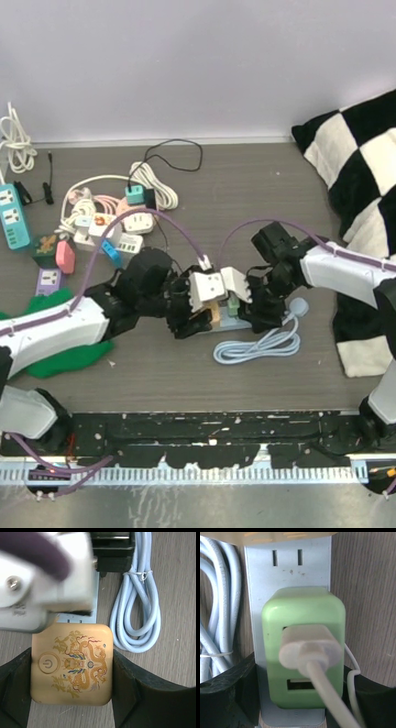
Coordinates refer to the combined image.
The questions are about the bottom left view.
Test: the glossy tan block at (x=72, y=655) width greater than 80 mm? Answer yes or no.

no

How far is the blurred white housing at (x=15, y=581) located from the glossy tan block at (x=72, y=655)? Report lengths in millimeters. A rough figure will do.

64 mm

